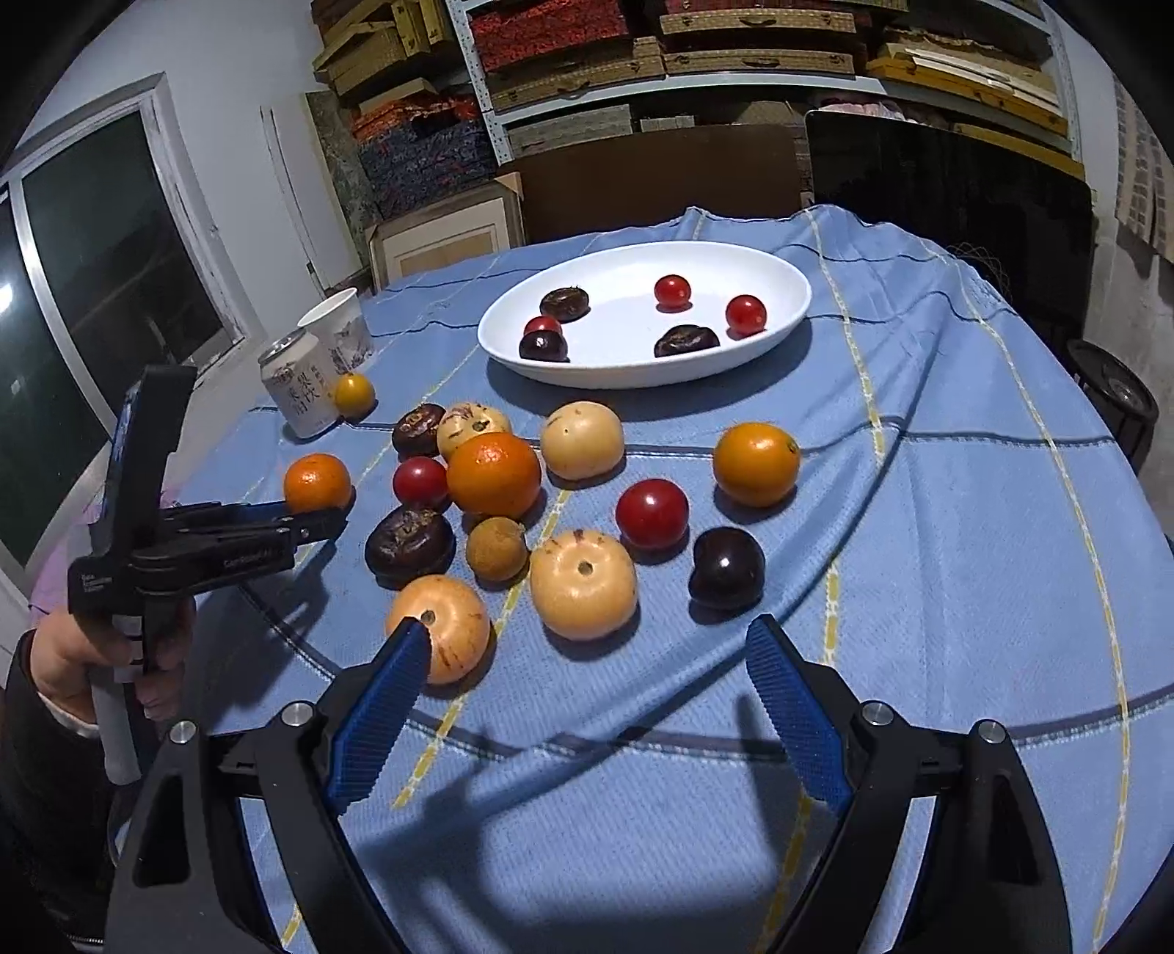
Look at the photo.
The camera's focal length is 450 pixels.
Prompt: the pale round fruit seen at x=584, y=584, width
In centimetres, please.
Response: Approx. 3.8 cm

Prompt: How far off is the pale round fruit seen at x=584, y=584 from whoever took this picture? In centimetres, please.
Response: Approx. 15.5 cm

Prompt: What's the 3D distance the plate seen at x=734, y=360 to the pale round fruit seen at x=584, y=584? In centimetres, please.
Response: Approx. 16.2 cm

